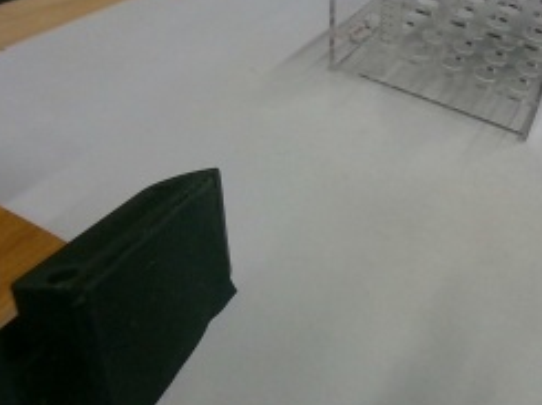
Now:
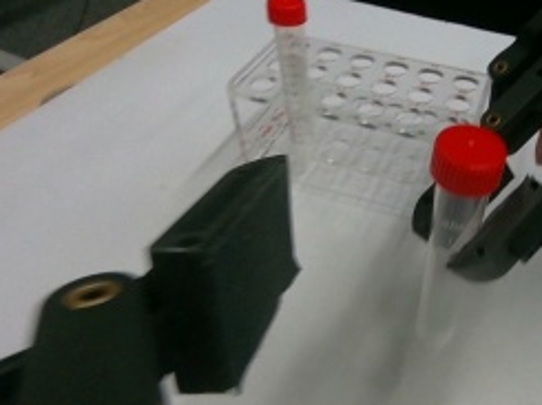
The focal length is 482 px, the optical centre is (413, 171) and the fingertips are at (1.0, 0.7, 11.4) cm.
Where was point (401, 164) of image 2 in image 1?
[481, 73]
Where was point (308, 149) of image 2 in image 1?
[395, 49]
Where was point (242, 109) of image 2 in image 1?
[340, 1]
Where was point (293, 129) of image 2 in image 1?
[383, 30]
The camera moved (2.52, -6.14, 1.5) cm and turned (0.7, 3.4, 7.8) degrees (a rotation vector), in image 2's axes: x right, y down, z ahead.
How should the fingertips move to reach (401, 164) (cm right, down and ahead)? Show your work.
Same point in image 1: (481, 73)
Lens distortion: small
With the camera's turn undone = (481, 73) rotated by (-0.7, -3.4, -7.8) degrees = (439, 73)
Disparity in y = 73 - 164 = -91 px
Pixels from centre = 73 - 171 = -98 px
Depth = (focal length · move down - pixels from centre · move ahead) / disparity = (482 · (-6.14) - (-98) · 1.5) / (-91) = (-2959.48 - (-147)) / (-91) = -2812.48 / (-91) = 30.9 cm
Right of the camera = (x - centre x) · depth / focal length = (401 - 413) · 30.9 / 482 = -0.8 cm
Down from the camera = (y - centre y) · depth / focal length = (164 - 171) · 30.9 / 482 = -0.4 cm
From the fingertips = (right, down, depth) - fingertips = (-0.8, -0.4, 30.9) - (1.0, 0.7, 11.4) = (-1.8, -1.1, 19.5) cm
Between the fingers? no
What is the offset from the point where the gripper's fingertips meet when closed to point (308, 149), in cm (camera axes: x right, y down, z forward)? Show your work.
Same point in image 1: (395, 49)
Lens distortion: small
With the camera's turn undone = (395, 49) rotated by (-0.7, -3.4, -7.8) degrees = (350, 60)
Disparity in y = 60 - 149 = -89 px
Pixels from centre = 60 - 171 = -111 px
Depth = (focal length · move down - pixels from centre · move ahead) / disparity = (482 · (-6.14) - (-111) · 1.5) / (-89) = (-2959.48 - (-166.5)) / (-89) = -2792.98 / (-89) = 31.4 cm
Right of the camera = (x - centre x) · depth / focal length = (308 - 413) · 31.4 / 482 = -6.8 cm
Down from the camera = (y - centre y) · depth / focal length = (149 - 171) · 31.4 / 482 = -1.4 cm
From the fingertips = (right, down, depth) - fingertips = (-6.8, -1.4, 31.4) - (1.0, 0.7, 11.4) = (-7.8, -2.1, 20.0) cm
Between the fingers? no
